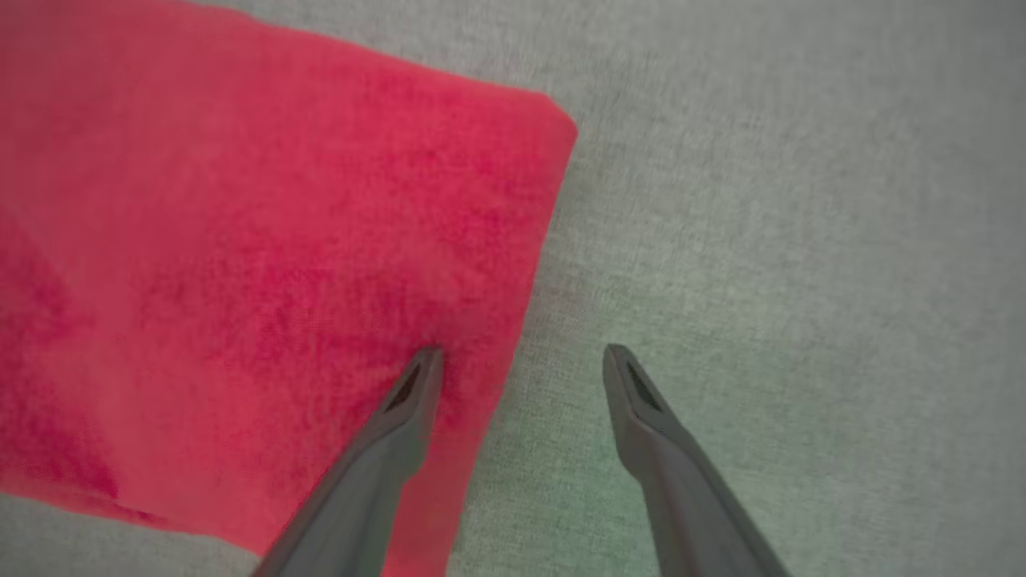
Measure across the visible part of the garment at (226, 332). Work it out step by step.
True size ≈ 14.3 cm
Opposite edges: (181, 529), (297, 31)
Size in pixels = √((297 − 181)² + (529 − 31)²) = 511 px
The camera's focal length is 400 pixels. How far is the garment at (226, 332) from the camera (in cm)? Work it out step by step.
Depth = focal length × true size ÷ size in pixels = 400 × 14.3 ÷ 511 = 11.2 cm
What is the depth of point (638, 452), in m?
0.081
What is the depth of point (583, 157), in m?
0.124
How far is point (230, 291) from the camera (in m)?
0.106
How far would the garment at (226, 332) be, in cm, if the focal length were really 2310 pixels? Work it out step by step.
Depth = focal length × true size ÷ size in pixels = 2310 × 14.3 ÷ 511 = 64.6 cm
